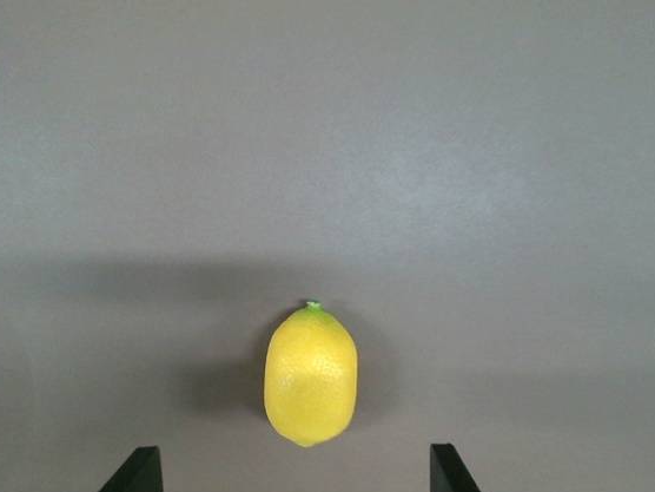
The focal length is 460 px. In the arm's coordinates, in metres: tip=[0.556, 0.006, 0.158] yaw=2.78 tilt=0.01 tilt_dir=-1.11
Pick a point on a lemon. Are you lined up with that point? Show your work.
Lemon: at (312, 356)
Spot straight below the gripper: (307, 370)
Offset right in the image ≈ 0.003 m
Offset up in the image ≈ 0.007 m
Image right, in the arm's axes = (cos(yaw), sin(yaw)) = (cos(2.78), sin(2.78)) = (-0.935, 0.354)
Image up, in the arm's axes = (-sin(yaw), cos(yaw)) = (-0.354, -0.935)
Move = offset right · image right + offset up · image up = 0.003 · (-0.935, 0.354) + 0.007 · (-0.354, -0.935) = (-0.005, -0.005) m
Target = tip + move = (0.556, 0.006) + (-0.005, -0.005) = (0.551, 0.001) m
Length of the move = √((-0.005)² + (-0.005)²) = 0.007 m
Lined up (within 0.02 m)? 0.007 < 0.02, so yes
